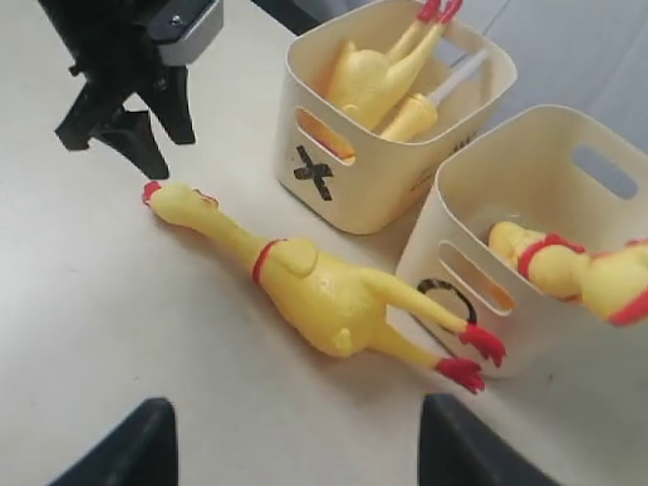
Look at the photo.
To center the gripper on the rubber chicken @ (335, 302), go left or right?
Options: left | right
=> right
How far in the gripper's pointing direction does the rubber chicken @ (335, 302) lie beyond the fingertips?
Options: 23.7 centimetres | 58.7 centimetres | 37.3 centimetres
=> 37.3 centimetres
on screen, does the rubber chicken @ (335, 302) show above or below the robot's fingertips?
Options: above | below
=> above
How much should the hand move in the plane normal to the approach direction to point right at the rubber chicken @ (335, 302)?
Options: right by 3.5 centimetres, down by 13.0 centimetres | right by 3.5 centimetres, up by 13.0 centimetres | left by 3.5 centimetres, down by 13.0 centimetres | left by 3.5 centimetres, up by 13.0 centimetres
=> right by 3.5 centimetres, down by 13.0 centimetres
